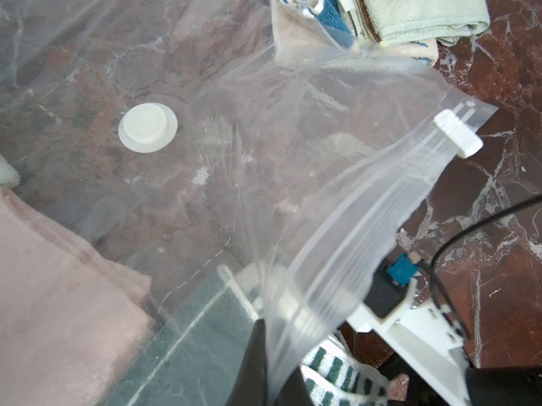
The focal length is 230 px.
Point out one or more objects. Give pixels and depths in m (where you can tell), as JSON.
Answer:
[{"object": "pink towel", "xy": [35, 288]}, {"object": "valve cap", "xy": [148, 126], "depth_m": 0.235}]

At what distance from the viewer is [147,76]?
0.24m

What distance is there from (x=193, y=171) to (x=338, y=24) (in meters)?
0.21

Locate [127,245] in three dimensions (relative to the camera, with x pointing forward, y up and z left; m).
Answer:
(0.218, -0.038, 0.137)

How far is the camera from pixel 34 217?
0.669ft

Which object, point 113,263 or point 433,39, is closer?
point 113,263

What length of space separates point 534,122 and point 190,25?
0.45 m

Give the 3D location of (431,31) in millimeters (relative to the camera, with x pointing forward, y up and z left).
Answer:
(243, 174, -173)

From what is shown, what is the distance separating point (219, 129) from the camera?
0.24 m

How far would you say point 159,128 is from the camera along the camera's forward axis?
23.6cm

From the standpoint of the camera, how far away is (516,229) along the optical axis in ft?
0.89

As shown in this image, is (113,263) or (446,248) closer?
(113,263)

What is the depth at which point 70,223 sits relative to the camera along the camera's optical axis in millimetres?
215

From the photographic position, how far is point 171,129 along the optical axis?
238mm

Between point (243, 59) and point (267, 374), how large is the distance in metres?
0.28

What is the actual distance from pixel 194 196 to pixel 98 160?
3.95 inches

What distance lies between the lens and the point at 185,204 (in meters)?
0.23
